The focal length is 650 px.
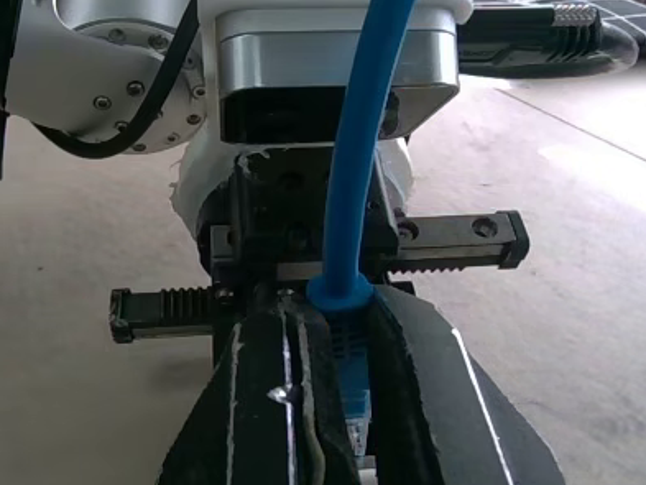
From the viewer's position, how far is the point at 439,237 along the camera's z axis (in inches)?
6.24

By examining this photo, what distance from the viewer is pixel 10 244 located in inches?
9.69

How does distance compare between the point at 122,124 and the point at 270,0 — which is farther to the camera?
the point at 122,124

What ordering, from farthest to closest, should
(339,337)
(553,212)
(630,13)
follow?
1. (630,13)
2. (553,212)
3. (339,337)

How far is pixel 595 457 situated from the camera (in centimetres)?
17.4

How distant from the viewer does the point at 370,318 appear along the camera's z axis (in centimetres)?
8.9

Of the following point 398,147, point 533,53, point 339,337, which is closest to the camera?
point 339,337

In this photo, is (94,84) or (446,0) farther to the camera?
(94,84)

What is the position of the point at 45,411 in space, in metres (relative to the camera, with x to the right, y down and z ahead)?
(-0.079, 0.048, 0.176)

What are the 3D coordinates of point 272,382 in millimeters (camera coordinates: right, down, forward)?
(-6, 15, 70)

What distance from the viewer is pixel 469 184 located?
296mm

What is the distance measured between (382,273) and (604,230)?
0.499 ft

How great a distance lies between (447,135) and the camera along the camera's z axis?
34.1cm

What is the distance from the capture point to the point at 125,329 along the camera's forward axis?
0.547ft

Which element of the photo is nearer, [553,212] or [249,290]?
[249,290]

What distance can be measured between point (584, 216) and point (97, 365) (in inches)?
7.92

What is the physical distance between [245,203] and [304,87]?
0.044 meters

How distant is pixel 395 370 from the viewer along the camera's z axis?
74 mm

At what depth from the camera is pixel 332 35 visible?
10.8 cm

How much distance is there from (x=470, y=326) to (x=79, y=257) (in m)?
0.145

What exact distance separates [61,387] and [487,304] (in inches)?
5.52

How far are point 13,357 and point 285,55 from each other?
14.2 centimetres

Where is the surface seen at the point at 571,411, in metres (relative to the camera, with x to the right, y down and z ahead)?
(0.069, 0.048, 0.187)
